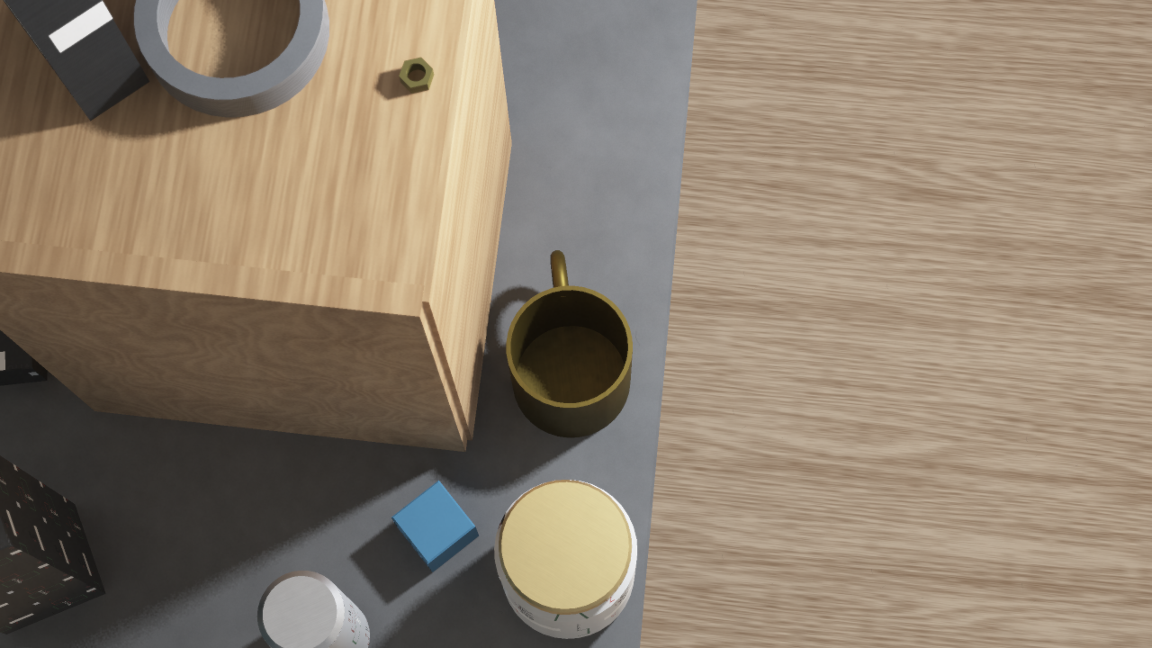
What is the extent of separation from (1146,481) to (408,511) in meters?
1.108

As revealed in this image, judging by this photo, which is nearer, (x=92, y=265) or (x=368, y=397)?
(x=92, y=265)

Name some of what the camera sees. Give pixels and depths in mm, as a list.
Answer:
- nut (412, 67): 964 mm
- cube (436, 526): 1196 mm

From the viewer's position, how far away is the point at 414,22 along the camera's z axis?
976mm

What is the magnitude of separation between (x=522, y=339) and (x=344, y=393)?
161 mm

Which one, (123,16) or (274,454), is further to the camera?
(274,454)

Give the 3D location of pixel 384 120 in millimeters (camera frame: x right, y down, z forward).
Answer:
(-102, -109, 961)

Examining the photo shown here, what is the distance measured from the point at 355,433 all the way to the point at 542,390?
133 mm

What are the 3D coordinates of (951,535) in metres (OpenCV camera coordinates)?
(0.417, 0.235, 1.999)

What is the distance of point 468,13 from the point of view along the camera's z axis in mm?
978

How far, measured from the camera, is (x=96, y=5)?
2.872ft

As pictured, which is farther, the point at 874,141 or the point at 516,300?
the point at 874,141

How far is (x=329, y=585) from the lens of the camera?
1.093m

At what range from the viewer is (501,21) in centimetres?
134.1

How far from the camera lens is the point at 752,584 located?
198.7 cm

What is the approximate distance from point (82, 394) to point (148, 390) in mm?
65

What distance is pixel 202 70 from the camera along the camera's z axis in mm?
970

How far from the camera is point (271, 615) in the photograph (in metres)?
1.087
